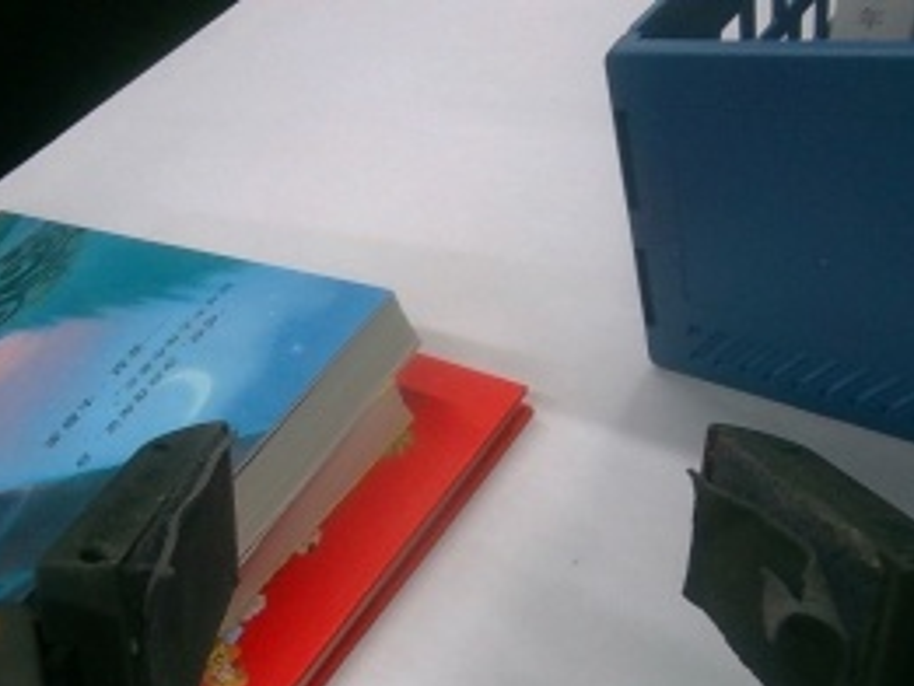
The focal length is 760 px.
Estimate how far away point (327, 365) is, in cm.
18.6
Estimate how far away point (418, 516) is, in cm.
19.4
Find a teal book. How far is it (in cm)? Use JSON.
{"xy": [54, 390], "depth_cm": 22.4}
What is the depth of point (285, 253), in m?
0.318
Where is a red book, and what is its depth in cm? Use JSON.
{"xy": [425, 460], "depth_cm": 20.5}
